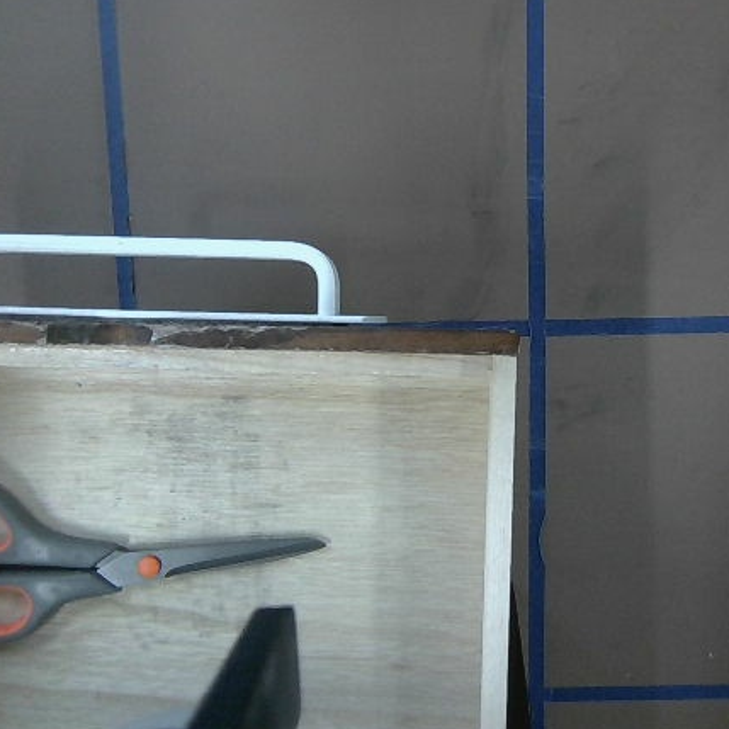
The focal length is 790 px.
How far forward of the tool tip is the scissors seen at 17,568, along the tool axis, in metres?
roughly 0.193 metres
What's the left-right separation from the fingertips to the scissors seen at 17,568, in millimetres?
220 millimetres left
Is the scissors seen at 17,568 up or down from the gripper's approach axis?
down
